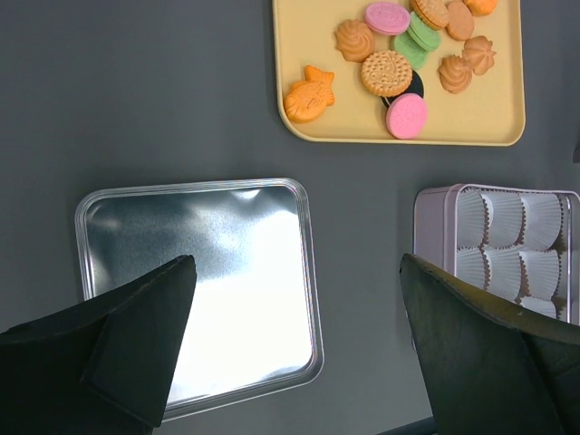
<question>how about the surface at x=145, y=173, is it farther than 400 mm from the camera</question>
<answer>No.</answer>
<question>Between the surface at x=59, y=23 and the surface at x=371, y=161, which is nearer the lens?</question>
<answer>The surface at x=59, y=23.</answer>
<question>Between the surface at x=139, y=96 and the surface at x=552, y=144, which is nearer the lens?</question>
<answer>The surface at x=139, y=96.</answer>
<question>In this picture, how far from the camera is the surface at x=405, y=212?</question>
<answer>371 mm.</answer>
<question>Need depth of the surface at x=346, y=323 from the camera.</question>
<answer>346 mm.</answer>
